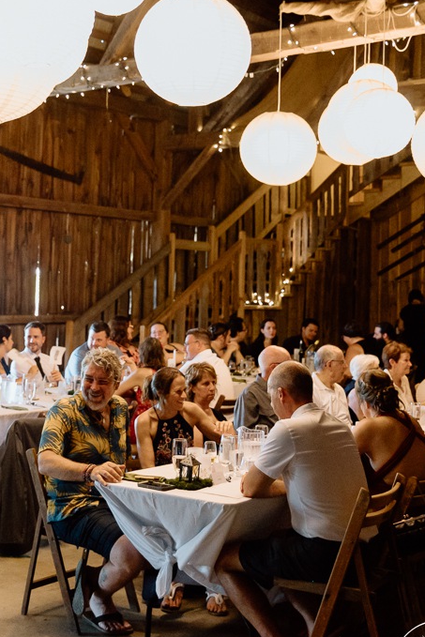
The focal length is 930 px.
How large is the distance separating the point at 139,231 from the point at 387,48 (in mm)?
3881

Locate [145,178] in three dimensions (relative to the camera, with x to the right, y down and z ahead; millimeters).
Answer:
(-868, -1821, 11999)

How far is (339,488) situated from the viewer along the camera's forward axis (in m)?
3.70

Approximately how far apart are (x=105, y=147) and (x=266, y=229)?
262 cm

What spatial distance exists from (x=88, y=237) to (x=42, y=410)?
17.1 feet

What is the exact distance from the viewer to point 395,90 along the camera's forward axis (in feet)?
20.4

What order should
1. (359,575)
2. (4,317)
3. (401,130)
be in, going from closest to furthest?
1. (359,575)
2. (401,130)
3. (4,317)

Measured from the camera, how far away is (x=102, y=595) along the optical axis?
4370 millimetres

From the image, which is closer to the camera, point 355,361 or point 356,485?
point 356,485

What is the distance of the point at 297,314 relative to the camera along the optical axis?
41.3 ft

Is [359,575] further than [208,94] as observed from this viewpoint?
No

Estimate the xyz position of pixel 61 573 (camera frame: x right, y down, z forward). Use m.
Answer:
(-0.71, 1.19, 4.41)

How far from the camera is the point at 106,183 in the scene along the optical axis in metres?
11.4

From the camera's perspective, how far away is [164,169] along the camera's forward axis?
12054mm

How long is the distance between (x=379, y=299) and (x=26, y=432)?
9072 mm

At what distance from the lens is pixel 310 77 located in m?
12.3

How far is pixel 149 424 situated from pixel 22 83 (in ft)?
6.50

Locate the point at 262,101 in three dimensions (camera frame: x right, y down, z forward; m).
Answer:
(0.67, -2.90, 12.25)

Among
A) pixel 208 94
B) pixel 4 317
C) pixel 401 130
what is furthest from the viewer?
pixel 4 317

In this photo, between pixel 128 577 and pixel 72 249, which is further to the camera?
pixel 72 249

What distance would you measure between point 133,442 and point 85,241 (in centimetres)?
570

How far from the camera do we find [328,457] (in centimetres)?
368

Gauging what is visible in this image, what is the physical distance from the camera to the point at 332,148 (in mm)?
6297
